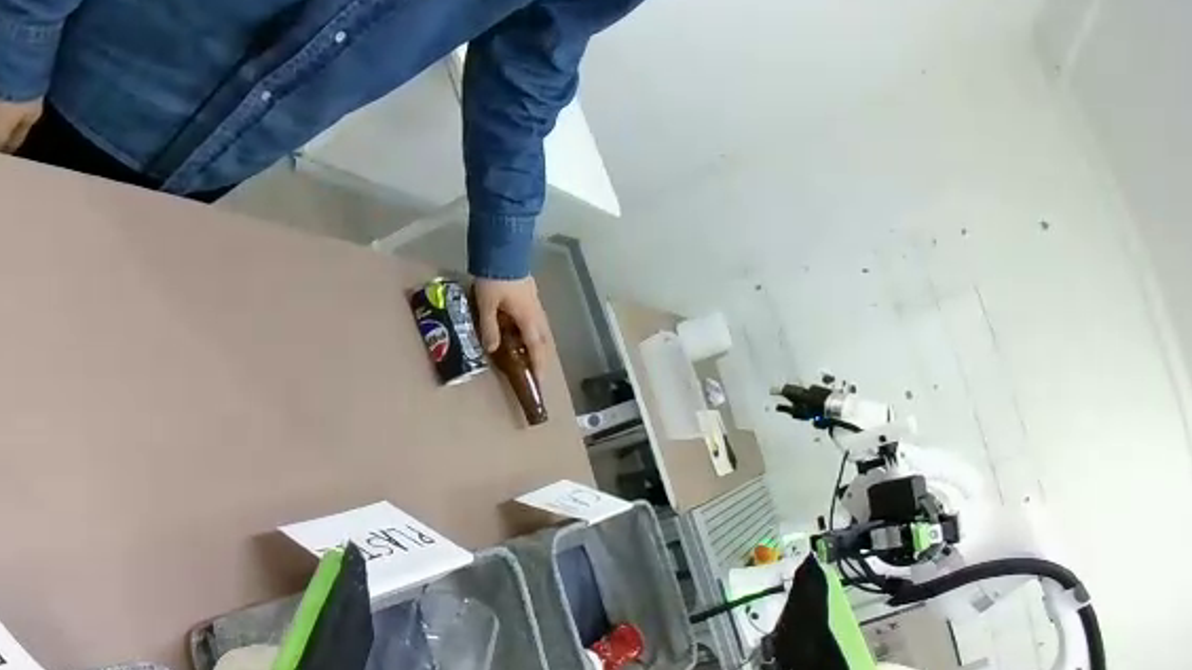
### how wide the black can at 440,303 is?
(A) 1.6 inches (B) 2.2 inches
B

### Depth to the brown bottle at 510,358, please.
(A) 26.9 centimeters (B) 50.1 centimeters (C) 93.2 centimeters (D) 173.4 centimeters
C

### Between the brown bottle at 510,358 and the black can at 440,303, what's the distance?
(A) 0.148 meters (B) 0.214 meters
A

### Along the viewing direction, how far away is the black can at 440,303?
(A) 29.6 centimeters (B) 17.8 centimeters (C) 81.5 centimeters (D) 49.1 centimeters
C

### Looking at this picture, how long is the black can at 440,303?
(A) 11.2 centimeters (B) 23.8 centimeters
A

